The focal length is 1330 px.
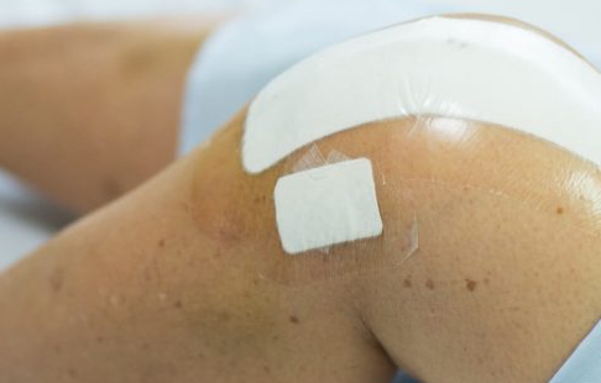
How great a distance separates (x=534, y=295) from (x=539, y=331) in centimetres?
2

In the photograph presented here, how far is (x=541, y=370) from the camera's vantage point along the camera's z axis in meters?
0.64

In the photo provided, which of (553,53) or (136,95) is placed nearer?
(553,53)

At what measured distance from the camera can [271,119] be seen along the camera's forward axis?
70 cm

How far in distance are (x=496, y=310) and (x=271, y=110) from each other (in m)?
0.16

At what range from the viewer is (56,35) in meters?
1.03

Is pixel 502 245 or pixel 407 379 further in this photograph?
pixel 407 379

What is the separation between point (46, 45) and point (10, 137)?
8 centimetres

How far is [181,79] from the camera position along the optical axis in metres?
0.94

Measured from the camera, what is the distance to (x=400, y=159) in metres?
0.66

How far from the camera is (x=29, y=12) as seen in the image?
131 cm

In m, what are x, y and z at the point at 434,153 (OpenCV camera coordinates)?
(0.06, -0.02, 0.65)

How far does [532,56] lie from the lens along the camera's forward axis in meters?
0.68

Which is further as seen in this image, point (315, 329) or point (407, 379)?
point (407, 379)

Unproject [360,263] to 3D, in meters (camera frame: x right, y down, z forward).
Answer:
(0.03, 0.04, 0.66)

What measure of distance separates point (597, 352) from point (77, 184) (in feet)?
1.65

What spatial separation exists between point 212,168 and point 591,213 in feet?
0.64

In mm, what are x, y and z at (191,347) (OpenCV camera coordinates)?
(-58, 84, 709)

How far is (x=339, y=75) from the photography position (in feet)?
2.26

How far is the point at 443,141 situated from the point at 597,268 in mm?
94

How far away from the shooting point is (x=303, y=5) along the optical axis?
0.93 meters
